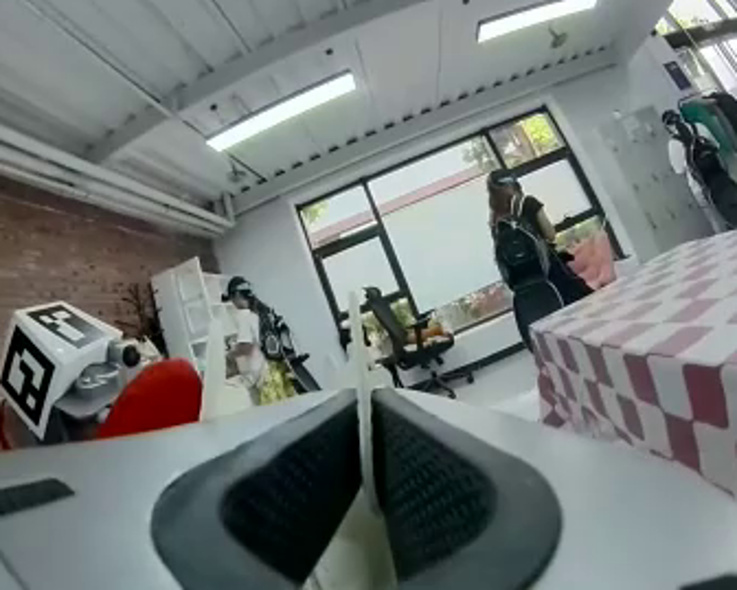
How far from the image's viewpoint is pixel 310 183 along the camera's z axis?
398.8cm

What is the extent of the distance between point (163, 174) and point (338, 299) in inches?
97.84

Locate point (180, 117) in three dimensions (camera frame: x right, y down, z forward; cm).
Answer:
(-140.2, -125.4, 200.5)

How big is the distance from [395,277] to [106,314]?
119.61 inches

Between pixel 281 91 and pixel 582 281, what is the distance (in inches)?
106.19

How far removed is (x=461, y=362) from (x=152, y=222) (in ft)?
12.040

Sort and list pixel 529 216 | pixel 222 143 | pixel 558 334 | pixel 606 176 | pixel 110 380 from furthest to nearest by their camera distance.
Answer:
pixel 606 176 > pixel 222 143 > pixel 529 216 > pixel 558 334 > pixel 110 380

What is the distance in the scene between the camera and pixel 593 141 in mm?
3031

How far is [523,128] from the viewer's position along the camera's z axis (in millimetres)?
3705

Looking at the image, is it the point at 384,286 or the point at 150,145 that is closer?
the point at 150,145

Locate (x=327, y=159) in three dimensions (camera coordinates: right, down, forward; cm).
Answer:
(-50.0, -163.7, 375.5)

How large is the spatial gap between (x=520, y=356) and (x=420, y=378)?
3.693 ft

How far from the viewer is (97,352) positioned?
0.218 m

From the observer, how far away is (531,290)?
1927 millimetres

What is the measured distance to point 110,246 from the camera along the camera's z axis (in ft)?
8.004

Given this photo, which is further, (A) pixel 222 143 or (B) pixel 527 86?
(B) pixel 527 86

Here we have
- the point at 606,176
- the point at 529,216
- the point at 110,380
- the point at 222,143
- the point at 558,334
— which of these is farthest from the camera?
the point at 606,176

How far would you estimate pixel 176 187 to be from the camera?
126.24 inches

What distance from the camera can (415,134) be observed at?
3605 millimetres

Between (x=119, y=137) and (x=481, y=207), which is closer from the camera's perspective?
(x=119, y=137)

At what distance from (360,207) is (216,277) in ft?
6.404

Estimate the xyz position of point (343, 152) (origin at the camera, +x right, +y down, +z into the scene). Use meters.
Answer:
(-0.310, -1.710, 3.723)

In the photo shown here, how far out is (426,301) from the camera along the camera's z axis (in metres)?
4.013
